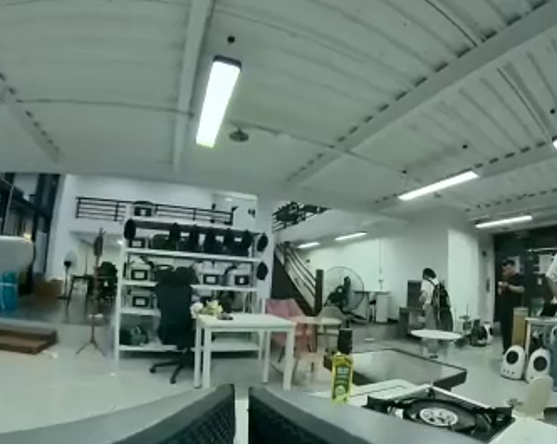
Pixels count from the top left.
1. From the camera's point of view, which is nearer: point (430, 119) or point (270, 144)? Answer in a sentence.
Between point (430, 119) and point (270, 144), the one more in the foreground is point (430, 119).
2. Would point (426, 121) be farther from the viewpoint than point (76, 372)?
yes
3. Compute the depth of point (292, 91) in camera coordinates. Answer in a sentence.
From the viewpoint of this photo, point (292, 91) is 2.45m away.
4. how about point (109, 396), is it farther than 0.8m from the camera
yes
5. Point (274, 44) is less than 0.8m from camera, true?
no
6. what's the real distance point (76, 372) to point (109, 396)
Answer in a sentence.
The real-world distance between point (76, 372) and point (109, 396) is approximately 0.71m.
